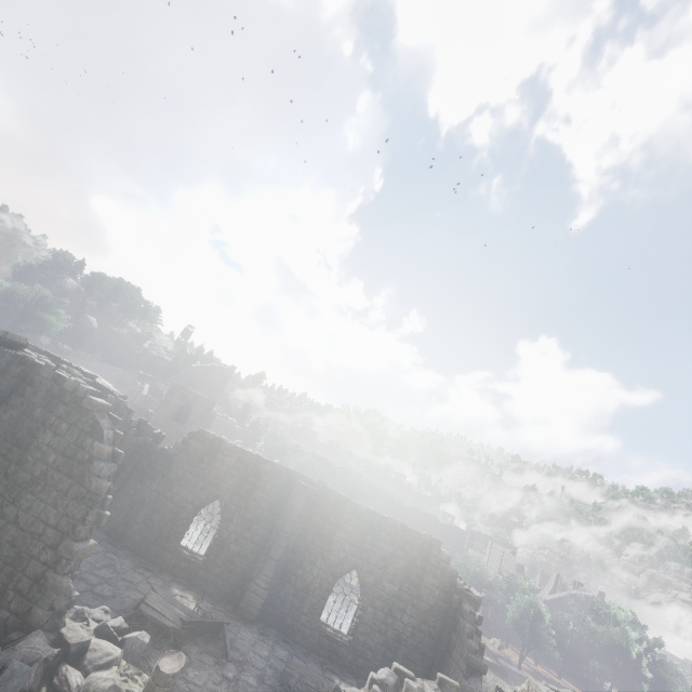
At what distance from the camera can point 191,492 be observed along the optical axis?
62.8 ft

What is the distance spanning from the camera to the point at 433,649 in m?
16.8

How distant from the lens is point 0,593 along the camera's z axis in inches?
371

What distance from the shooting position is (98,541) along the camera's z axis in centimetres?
1734

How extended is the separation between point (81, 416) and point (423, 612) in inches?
698

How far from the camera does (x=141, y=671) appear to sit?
33.6ft

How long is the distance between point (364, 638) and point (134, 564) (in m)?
11.8

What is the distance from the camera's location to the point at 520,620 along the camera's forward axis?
44.9 metres

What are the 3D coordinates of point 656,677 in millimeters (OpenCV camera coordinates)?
(38689, 41246, 43062)

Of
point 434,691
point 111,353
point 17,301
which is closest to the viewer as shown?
point 434,691

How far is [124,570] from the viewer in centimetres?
1608

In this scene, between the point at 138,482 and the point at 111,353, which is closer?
the point at 138,482

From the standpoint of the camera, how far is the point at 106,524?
729 inches

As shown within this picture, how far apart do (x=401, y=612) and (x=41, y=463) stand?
16915mm

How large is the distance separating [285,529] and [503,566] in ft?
245

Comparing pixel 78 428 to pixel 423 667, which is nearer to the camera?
pixel 78 428

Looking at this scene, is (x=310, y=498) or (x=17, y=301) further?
(x=17, y=301)

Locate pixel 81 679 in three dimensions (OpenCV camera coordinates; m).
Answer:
(-6.45, 8.14, 8.45)

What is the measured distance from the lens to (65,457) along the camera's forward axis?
10656mm

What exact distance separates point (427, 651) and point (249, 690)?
9079mm

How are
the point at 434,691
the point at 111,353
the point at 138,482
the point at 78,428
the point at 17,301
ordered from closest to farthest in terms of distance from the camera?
the point at 434,691 < the point at 78,428 < the point at 138,482 < the point at 17,301 < the point at 111,353

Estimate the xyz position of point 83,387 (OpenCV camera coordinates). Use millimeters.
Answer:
(-8591, 1364, 11336)

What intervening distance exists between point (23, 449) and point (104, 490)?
10.1 feet
